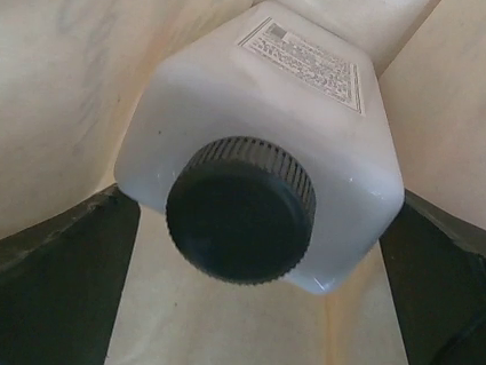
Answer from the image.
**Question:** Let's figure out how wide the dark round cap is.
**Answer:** approximately 3.1 cm

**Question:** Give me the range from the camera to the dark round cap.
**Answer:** approximately 9.4 cm

